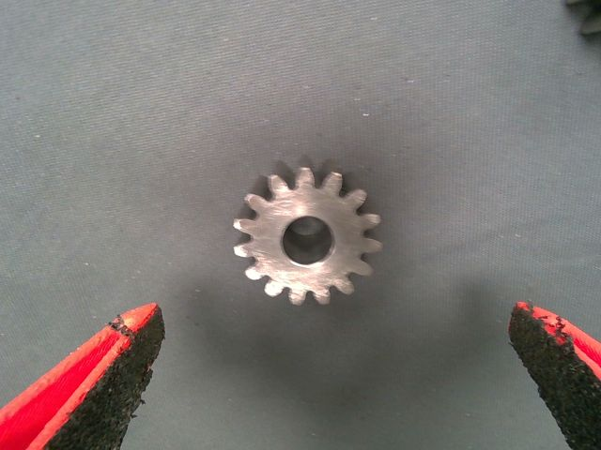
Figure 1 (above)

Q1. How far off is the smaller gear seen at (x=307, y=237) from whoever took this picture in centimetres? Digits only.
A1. 12

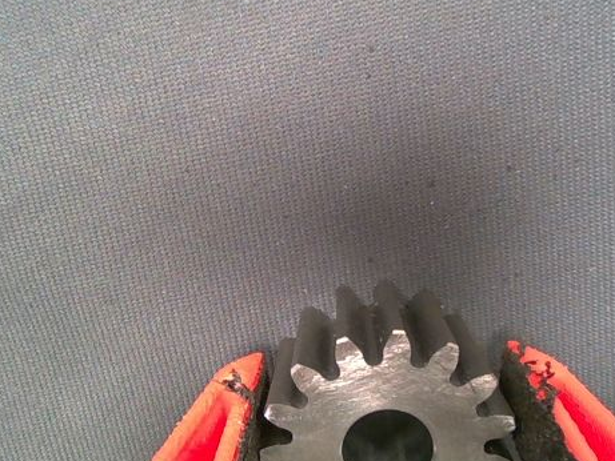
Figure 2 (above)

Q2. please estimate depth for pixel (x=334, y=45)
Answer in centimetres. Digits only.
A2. 9

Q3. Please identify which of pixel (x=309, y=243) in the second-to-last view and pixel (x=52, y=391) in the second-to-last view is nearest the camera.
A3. pixel (x=52, y=391) in the second-to-last view

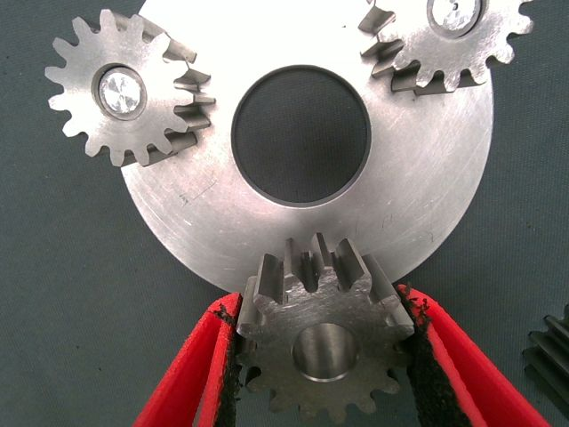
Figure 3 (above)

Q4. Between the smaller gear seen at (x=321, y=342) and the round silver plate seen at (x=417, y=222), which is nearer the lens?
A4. smaller gear

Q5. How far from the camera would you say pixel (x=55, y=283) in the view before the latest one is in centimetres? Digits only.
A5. 11

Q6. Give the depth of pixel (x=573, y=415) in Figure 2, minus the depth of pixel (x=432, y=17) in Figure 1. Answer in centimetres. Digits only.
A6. -4

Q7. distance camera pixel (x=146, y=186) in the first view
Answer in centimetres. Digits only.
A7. 12

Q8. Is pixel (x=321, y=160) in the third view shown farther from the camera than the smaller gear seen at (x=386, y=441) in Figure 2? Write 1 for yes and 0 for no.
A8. 1

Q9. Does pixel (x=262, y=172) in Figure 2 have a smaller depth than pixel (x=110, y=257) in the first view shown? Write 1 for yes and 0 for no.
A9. 1

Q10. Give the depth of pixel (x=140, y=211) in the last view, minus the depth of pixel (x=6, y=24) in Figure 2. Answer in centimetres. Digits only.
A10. 4

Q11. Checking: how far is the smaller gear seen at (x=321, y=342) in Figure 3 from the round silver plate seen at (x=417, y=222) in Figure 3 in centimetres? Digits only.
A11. 7

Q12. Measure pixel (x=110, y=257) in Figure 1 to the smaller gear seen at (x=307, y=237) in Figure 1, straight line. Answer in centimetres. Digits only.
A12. 7

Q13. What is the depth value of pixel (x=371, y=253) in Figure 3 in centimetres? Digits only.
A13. 14

